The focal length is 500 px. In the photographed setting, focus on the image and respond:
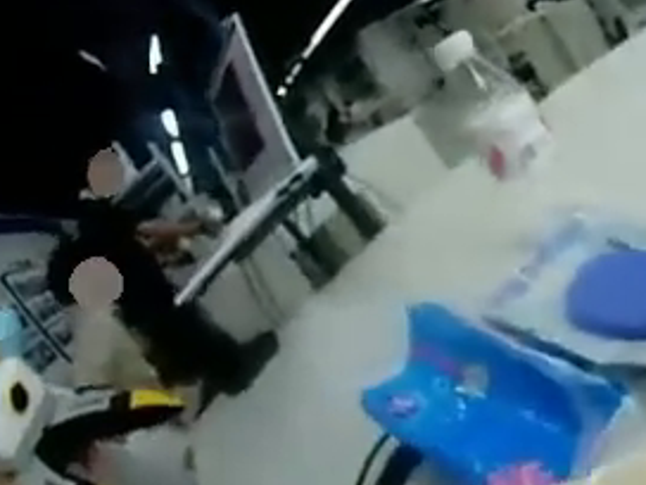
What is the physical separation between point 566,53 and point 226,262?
3.928 metres

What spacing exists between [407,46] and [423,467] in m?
5.436

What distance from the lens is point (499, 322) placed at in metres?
0.289

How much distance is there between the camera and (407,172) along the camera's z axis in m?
2.202

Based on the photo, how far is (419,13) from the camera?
16.340ft

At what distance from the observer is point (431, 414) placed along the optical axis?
23.2cm

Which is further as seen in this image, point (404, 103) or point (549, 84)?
point (404, 103)

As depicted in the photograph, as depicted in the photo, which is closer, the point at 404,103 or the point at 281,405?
the point at 281,405

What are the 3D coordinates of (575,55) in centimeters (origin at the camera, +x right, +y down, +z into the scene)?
(177.8, -151.2, 331.3)

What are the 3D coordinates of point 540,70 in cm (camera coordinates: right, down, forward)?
(180.7, -162.2, 404.1)

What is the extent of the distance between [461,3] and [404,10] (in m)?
0.602

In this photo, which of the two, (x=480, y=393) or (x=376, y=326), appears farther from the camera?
(x=376, y=326)

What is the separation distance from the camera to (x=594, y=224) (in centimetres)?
31.6

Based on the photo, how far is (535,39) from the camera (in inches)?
150.94

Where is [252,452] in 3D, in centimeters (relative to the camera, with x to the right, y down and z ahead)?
(-7.8, 19.7, 46.0)

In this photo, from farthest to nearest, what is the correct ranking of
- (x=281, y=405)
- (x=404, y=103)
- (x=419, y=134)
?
(x=404, y=103), (x=419, y=134), (x=281, y=405)

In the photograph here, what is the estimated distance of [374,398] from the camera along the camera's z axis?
0.258 meters

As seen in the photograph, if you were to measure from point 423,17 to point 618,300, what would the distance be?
5.422 metres

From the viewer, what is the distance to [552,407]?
19.5 centimetres

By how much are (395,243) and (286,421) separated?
0.972 feet

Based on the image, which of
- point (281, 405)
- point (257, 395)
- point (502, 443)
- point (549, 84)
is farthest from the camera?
point (549, 84)

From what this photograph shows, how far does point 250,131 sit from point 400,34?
15.928 ft

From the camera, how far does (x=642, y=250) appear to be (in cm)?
25.5
